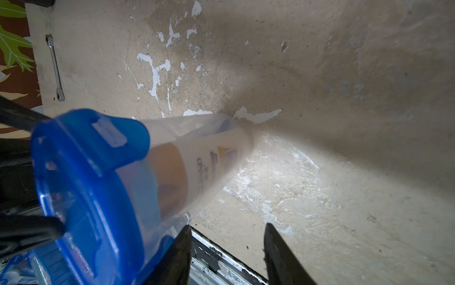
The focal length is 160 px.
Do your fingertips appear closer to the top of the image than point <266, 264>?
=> yes
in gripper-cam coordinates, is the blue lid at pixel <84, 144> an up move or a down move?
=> up
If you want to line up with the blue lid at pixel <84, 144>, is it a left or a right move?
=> left
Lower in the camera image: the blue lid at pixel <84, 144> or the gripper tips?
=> the gripper tips
